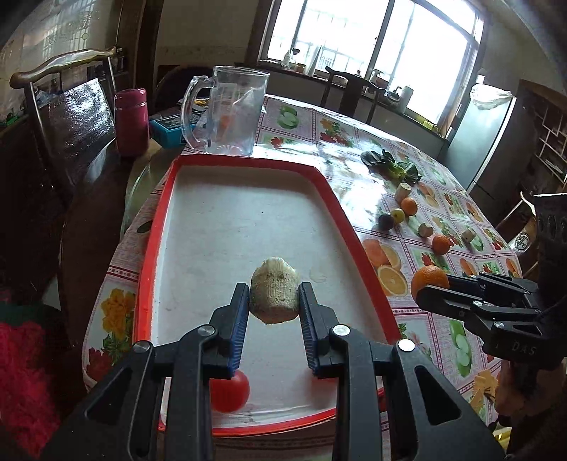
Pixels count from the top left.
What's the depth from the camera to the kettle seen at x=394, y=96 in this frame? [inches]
The kettle seen at x=394, y=96 sits about 51 in away.
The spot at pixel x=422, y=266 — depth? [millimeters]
Around 267 mm.
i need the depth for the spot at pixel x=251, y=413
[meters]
0.12 m.
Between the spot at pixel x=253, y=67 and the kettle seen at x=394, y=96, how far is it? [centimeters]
Somewhere around 112 cm.
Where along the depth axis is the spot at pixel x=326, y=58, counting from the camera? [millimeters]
1282 mm, roughly.
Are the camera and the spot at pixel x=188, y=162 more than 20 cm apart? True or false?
True
